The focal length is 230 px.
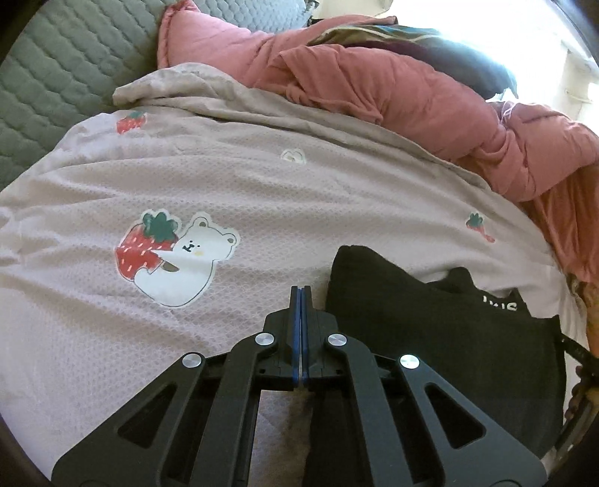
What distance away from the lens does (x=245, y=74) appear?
1.162ft

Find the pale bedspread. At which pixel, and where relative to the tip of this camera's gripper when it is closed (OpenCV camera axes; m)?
(262, 180), offset (-0.037, -0.095, 0.098)

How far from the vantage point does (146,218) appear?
16.3cm

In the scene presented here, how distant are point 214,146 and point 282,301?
21.1 cm

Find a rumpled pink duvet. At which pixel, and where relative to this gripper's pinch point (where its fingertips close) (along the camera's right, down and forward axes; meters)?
(412, 94), offset (0.192, -0.279, 0.169)

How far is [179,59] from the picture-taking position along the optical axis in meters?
0.317

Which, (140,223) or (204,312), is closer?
(204,312)

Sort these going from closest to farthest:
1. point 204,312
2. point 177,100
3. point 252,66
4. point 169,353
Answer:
point 169,353 < point 204,312 < point 177,100 < point 252,66

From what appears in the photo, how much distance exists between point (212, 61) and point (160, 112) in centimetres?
15.9

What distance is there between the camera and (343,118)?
0.332 meters

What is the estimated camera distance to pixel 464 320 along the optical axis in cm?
14.1

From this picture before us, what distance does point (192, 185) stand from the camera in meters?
0.198

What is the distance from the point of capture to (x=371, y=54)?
0.284 meters

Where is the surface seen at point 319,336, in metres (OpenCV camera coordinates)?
(0.008, 0.038, 0.085)

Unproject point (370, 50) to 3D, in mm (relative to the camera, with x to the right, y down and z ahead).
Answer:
(127, -333, 292)

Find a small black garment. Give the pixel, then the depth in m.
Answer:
[442, 330], 0.131 m

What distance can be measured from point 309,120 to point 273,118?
0.057m

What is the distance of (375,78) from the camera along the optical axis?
0.287 m

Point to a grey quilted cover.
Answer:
(56, 75)

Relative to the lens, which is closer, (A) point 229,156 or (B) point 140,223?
(B) point 140,223

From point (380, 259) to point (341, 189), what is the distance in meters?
0.122
